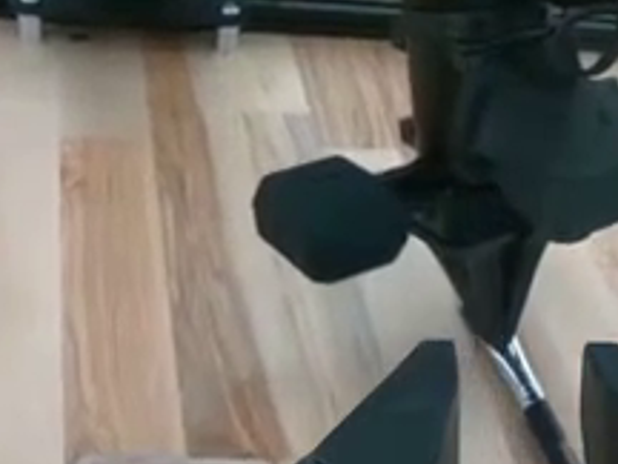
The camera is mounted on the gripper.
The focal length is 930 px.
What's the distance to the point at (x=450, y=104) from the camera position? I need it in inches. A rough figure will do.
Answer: 13 inches
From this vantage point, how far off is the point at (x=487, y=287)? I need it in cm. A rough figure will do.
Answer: 38 centimeters
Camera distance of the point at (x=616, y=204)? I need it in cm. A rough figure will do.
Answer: 31 centimeters
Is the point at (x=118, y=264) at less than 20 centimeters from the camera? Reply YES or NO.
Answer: NO
